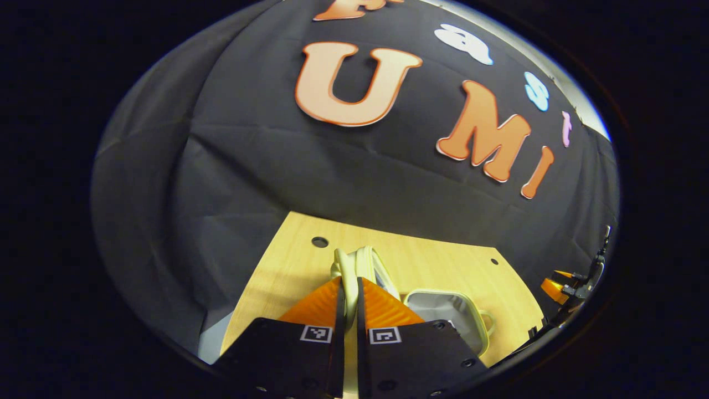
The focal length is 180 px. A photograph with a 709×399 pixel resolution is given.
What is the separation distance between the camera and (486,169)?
20.09 inches

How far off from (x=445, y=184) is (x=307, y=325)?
62.7 centimetres

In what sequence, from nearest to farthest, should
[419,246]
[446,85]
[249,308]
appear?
[249,308]
[446,85]
[419,246]

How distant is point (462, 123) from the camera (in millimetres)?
426

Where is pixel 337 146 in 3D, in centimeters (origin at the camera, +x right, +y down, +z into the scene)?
(-4.9, -18.6, 49.6)

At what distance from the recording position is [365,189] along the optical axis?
1.934 ft

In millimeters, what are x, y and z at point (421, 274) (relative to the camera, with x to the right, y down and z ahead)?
(237, 292, 534)

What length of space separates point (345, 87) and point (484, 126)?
47.1 centimetres

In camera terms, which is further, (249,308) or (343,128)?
(343,128)

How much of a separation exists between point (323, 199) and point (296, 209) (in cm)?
12.2

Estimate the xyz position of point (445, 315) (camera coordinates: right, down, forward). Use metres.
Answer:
(0.257, 0.363, 0.343)

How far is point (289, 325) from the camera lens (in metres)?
0.06

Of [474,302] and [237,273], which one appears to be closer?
[474,302]

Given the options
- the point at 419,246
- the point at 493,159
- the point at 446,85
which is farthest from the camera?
the point at 419,246

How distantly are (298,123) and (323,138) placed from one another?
0.09 m

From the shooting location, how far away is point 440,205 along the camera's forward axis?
2.039 feet

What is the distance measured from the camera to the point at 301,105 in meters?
0.41

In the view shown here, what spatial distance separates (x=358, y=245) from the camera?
1.998ft

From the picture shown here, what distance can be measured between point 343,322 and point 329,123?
50.4 cm

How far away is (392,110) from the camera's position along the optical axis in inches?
16.76

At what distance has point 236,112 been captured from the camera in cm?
38.7

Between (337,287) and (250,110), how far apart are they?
564 mm

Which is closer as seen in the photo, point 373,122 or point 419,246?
point 373,122
